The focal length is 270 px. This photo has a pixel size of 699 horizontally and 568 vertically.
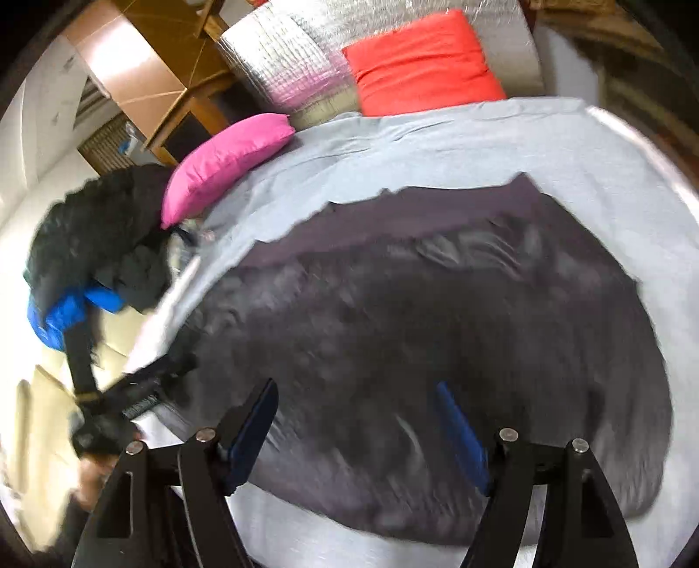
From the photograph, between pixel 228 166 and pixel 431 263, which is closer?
pixel 431 263

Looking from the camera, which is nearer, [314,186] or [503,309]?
[503,309]

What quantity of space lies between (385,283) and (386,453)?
0.414 ft

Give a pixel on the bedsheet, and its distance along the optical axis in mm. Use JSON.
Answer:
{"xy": [437, 149], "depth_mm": 366}

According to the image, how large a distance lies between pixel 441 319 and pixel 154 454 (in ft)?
0.558

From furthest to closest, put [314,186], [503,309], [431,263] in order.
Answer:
[314,186], [431,263], [503,309]

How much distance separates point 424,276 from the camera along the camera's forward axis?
195 mm

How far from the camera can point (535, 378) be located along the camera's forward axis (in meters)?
0.118

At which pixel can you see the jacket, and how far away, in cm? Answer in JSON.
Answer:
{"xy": [415, 341], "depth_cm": 17.4}

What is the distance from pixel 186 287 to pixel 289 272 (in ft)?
1.505

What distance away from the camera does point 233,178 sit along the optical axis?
1.844ft

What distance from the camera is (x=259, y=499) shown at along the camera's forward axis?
0.624ft

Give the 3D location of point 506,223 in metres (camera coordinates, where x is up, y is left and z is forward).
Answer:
(0.064, -0.117, 0.178)

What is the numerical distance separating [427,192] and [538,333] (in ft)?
0.605

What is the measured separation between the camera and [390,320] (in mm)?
194

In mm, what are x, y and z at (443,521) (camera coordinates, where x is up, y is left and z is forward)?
(-121, -50, 109)

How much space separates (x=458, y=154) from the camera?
0.333 meters

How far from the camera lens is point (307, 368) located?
21.6 centimetres

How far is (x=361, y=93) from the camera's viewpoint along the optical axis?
1.967ft
